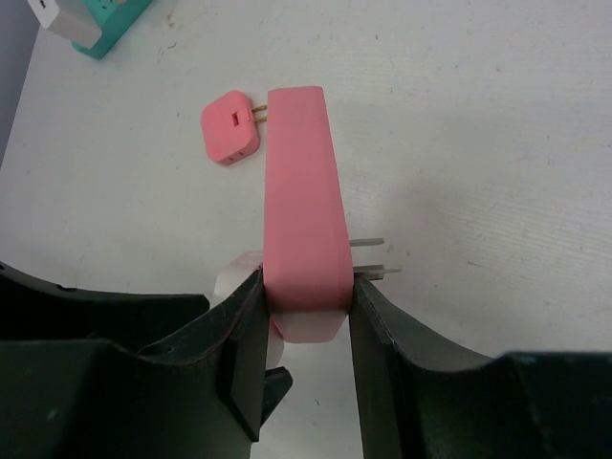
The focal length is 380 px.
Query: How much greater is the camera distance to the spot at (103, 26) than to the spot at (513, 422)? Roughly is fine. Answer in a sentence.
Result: The spot at (103, 26) is 0.43 metres farther back.
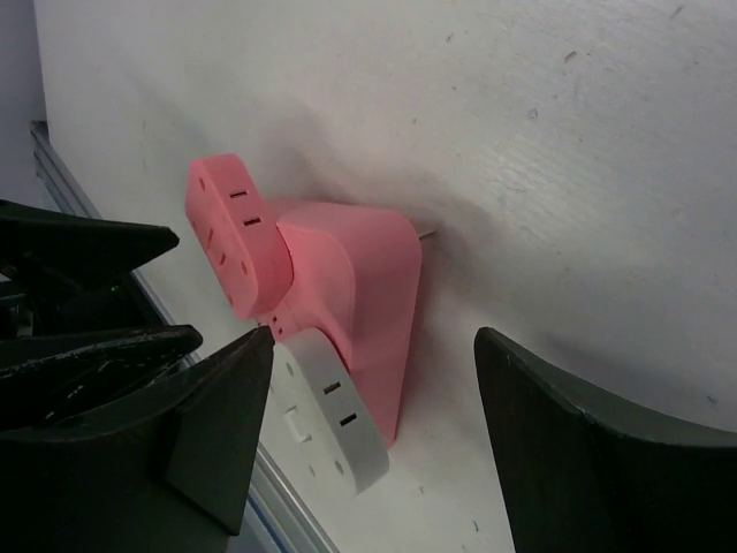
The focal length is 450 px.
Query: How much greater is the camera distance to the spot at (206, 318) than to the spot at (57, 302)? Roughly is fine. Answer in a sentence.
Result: The spot at (206, 318) is 0.11 metres farther back.
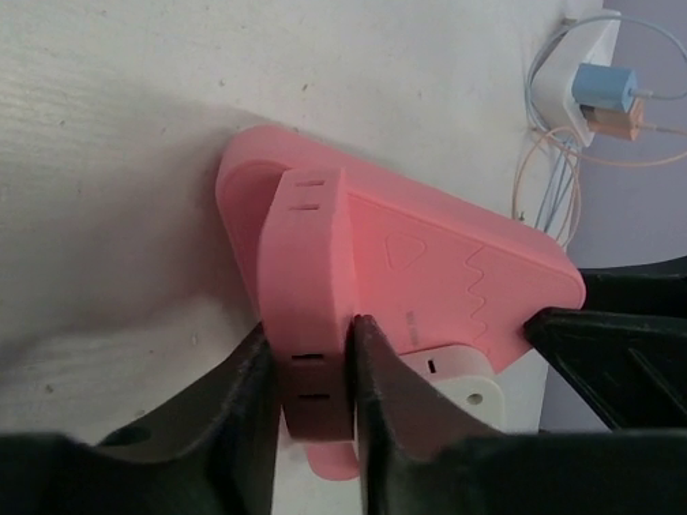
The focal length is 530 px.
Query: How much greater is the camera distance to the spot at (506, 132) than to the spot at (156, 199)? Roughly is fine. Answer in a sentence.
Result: The spot at (506, 132) is 0.25 metres farther back.
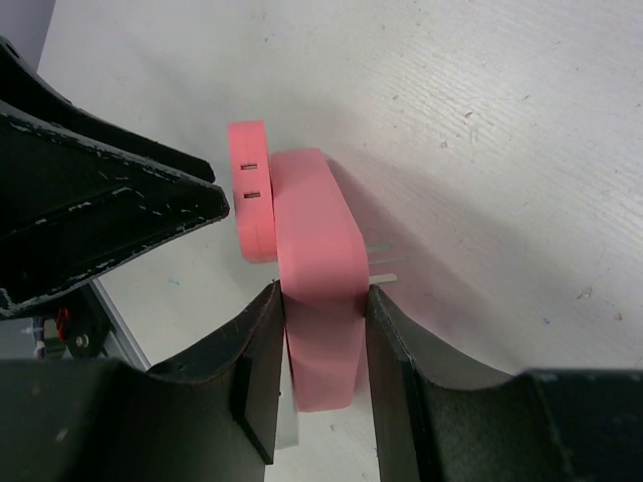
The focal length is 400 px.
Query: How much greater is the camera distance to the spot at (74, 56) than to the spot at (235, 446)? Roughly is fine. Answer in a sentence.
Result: The spot at (74, 56) is 0.38 metres farther back.
